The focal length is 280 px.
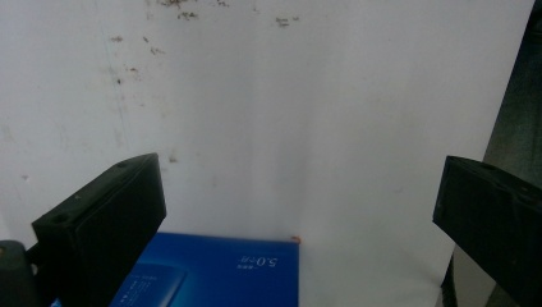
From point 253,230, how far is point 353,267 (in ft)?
0.34

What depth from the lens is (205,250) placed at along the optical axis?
254 mm

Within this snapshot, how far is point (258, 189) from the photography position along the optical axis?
248 mm

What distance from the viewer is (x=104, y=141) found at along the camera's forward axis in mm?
244

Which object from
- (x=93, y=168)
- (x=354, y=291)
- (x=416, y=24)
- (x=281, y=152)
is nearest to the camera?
(x=416, y=24)

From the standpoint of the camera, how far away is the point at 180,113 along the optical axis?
22.8 centimetres

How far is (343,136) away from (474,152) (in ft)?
0.34

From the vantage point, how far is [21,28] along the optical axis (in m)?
0.21

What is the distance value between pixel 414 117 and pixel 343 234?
121mm

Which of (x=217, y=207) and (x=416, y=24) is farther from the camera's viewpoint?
(x=217, y=207)

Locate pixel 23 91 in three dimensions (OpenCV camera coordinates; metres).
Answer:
(-0.209, -0.053, 0.232)

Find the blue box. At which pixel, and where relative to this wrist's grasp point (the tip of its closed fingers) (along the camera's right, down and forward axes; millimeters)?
(217,274), offset (-54, 92, 115)

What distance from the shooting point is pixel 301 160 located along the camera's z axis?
0.767ft

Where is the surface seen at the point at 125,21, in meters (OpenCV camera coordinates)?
(-0.108, -0.098, 0.204)

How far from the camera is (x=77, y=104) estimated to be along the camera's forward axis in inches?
9.15

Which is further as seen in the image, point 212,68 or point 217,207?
point 217,207

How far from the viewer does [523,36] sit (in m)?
0.19

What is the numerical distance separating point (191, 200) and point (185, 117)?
0.08 metres
